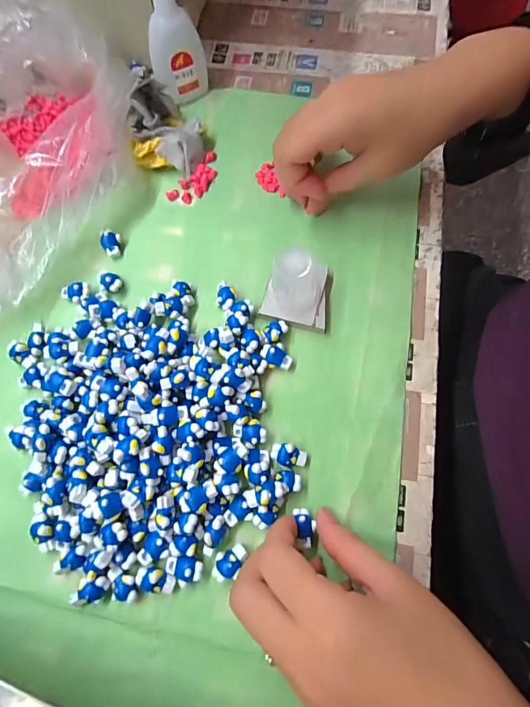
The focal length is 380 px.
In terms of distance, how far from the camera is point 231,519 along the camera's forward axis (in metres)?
0.225

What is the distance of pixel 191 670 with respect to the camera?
0.206 m

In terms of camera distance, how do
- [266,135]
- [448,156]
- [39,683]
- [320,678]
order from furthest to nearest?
1. [266,135]
2. [448,156]
3. [39,683]
4. [320,678]

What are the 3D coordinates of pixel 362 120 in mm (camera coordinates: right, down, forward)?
(59, -140, 229)

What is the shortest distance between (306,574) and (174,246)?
23.9cm

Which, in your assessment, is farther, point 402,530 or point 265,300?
point 265,300

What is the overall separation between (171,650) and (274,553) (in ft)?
0.311

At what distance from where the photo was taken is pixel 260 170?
0.319 metres

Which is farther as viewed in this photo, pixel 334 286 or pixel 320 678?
pixel 334 286

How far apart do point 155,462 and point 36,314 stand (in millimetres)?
153

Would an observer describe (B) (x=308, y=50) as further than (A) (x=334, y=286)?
Yes

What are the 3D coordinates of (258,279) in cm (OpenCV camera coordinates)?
(-0.5, -5.5, 28.2)

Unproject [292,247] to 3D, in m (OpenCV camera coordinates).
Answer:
(0.021, -0.082, 0.294)

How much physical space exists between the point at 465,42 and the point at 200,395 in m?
0.273

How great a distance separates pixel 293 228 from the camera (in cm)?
30.0

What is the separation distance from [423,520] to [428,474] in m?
0.027

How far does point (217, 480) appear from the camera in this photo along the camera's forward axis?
0.729 ft

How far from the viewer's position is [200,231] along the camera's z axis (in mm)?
303

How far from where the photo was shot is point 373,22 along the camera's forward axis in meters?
0.365

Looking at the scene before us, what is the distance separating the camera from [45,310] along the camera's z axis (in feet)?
0.926

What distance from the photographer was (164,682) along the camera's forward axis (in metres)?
0.204

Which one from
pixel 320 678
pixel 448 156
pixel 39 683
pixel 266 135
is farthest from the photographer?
pixel 266 135

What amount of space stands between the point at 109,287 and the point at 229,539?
0.193m
